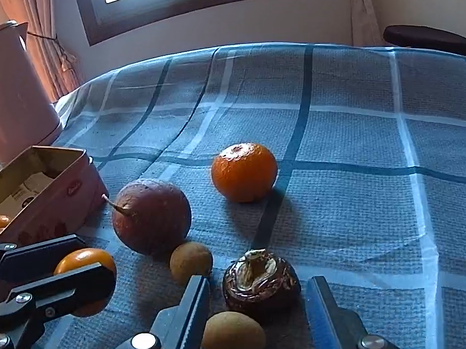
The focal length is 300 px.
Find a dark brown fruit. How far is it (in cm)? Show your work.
Location: (261, 283)
Endpoints: (225, 303), (292, 267)
Size in pixels = sqrt((292 - 225)**2 + (303 - 267)**2) = 76 px
Actual size ~ 3.8 cm
Distance from the camera = focal length * actual size / size in pixels = 300 * 3.8 / 76 = 15.0 cm
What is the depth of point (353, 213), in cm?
19.5
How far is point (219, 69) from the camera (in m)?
0.368
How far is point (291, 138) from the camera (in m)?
0.277
